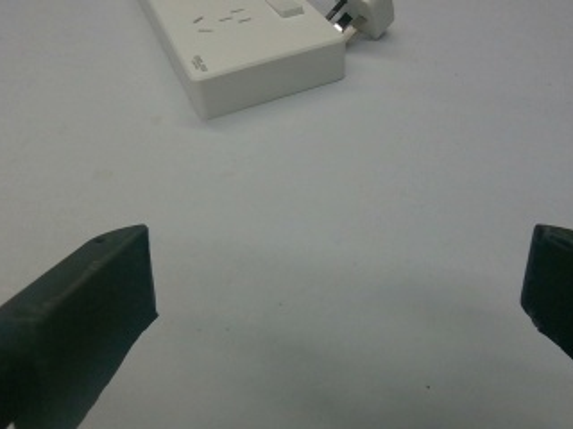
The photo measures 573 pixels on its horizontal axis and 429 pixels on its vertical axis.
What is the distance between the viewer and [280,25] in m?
0.216

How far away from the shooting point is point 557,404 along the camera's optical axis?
0.116 m

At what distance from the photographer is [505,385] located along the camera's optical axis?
12.0cm

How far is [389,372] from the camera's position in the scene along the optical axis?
0.408ft

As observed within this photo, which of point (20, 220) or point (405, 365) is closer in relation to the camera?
point (405, 365)

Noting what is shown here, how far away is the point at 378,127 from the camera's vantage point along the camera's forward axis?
0.198 meters

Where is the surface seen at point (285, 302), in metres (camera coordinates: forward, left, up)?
(0.141, 0.000, -0.032)

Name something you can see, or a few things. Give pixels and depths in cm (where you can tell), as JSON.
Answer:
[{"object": "power strip", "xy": [248, 47], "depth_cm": 20.4}, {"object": "plug", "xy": [367, 16]}]

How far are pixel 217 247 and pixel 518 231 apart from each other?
0.123m

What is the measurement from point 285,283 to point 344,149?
0.077 meters

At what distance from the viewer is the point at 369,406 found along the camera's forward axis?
119 millimetres

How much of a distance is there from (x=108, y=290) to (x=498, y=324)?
12.5 centimetres

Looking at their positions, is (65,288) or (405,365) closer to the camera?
(65,288)

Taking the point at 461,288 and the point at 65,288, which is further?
the point at 461,288

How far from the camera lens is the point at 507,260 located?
0.148 m

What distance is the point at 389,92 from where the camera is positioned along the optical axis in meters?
0.216

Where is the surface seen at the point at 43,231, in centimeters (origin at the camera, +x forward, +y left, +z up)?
(16.6, 10.1, -0.7)
